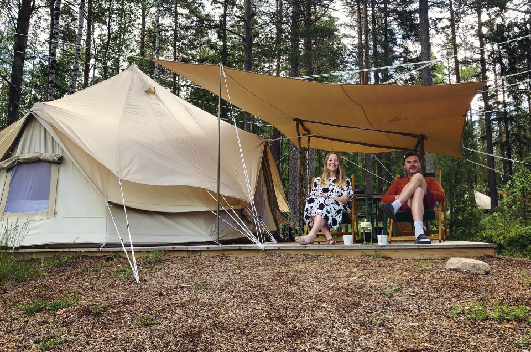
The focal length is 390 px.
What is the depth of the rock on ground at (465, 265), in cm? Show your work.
Opposite edges: (446, 262), (490, 269)
Physical span ~ 31.9 cm
Span in pixels = sqrt((490 - 446)**2 + (269 - 262)**2) = 45 px
Distance = focal length * physical span / span in pixels = 390 * 31.9 / 45 = 276.5 cm
